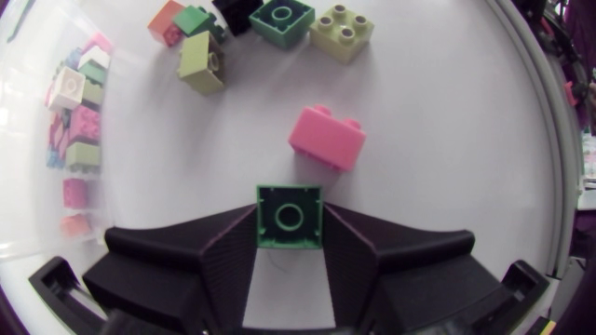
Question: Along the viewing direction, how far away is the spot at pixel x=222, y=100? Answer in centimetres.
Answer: The range from the camera to the spot at pixel x=222, y=100 is 13.6 centimetres.

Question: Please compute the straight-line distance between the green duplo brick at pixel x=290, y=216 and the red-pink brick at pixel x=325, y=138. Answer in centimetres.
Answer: The green duplo brick at pixel x=290, y=216 and the red-pink brick at pixel x=325, y=138 are 4.1 centimetres apart.

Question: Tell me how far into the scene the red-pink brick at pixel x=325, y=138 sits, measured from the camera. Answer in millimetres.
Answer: The distance between the lens and the red-pink brick at pixel x=325, y=138 is 93 millimetres.

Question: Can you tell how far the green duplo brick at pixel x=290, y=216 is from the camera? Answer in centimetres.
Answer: The camera sees the green duplo brick at pixel x=290, y=216 at a depth of 9.9 centimetres.

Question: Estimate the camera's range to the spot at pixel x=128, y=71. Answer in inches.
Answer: The spot at pixel x=128, y=71 is at a depth of 6.2 inches.

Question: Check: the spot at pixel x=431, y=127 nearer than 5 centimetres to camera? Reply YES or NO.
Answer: NO.

